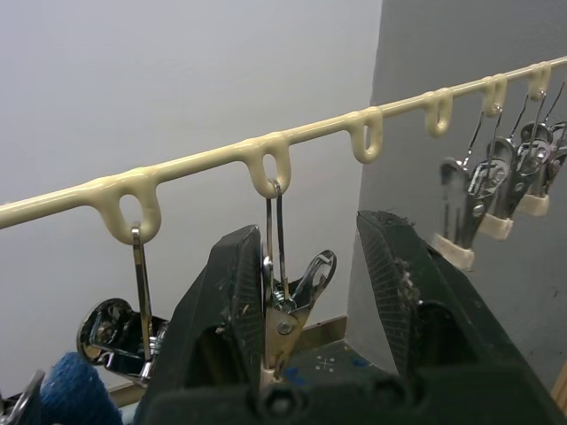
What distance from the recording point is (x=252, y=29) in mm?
641

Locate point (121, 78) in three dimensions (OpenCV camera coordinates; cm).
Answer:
(-27.1, -21.7, 58.4)

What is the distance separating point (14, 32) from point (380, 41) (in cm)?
65.5

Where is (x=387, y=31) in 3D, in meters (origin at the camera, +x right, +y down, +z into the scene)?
(0.216, -0.369, 0.729)

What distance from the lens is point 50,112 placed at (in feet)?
1.855

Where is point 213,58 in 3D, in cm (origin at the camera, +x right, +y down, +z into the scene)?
(-12.7, -27.1, 63.4)

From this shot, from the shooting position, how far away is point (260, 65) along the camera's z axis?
67.5cm

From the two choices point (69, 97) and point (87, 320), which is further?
point (69, 97)

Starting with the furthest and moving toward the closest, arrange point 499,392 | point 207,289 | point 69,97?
1. point 69,97
2. point 207,289
3. point 499,392

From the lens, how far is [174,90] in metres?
0.629

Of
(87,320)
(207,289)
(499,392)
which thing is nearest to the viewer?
(499,392)

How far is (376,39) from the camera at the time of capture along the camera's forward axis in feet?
2.460

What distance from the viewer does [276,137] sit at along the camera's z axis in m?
0.122

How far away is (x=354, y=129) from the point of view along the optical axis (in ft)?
0.456

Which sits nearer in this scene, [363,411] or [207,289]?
[363,411]

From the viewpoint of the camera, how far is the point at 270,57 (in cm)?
67.6

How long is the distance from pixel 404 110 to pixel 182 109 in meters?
0.577

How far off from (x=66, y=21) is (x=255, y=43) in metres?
0.305

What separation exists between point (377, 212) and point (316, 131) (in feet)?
0.152

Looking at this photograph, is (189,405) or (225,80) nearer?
(189,405)

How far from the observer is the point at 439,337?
6.6cm
